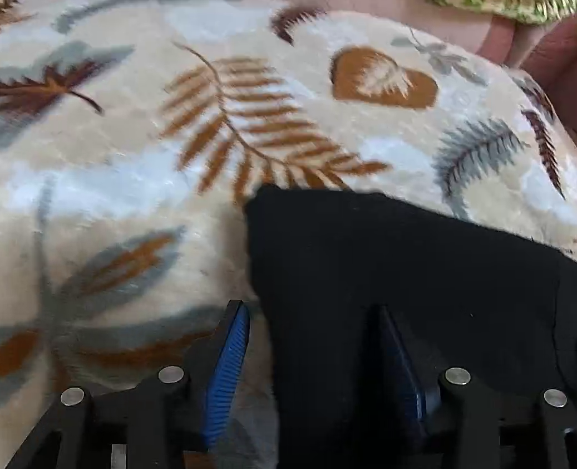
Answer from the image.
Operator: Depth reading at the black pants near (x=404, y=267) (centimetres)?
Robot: Around 14.4 centimeters.
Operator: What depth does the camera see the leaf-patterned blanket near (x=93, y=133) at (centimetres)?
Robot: Around 16.6 centimeters.
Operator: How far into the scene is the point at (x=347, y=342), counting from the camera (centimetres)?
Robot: Around 12.3 centimeters.
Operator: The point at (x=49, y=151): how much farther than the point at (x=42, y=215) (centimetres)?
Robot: Around 2.1 centimeters.
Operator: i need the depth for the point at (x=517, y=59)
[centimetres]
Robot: Around 52.3 centimeters.
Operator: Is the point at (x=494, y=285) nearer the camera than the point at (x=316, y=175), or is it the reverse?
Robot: The point at (x=494, y=285).
